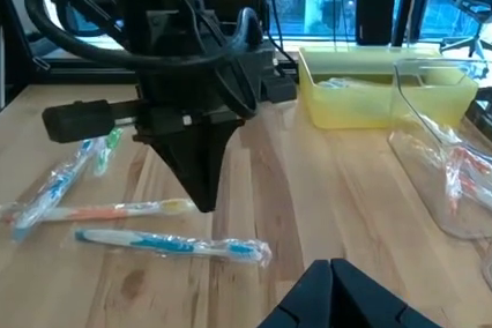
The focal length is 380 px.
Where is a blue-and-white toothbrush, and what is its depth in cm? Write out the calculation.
Position in the image: (239, 250)
Edges: (76, 230), (270, 254)
Size in pixels = sqrt((270 - 76)^2 + (254 - 230)^2) = 195 px
Physical size ≈ 19.1 cm
Distance = focal length * physical size / size in pixels = 380 * 19.1 / 195 = 37.2 cm
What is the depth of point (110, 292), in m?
0.314
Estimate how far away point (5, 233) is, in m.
0.359
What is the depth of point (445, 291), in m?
0.336
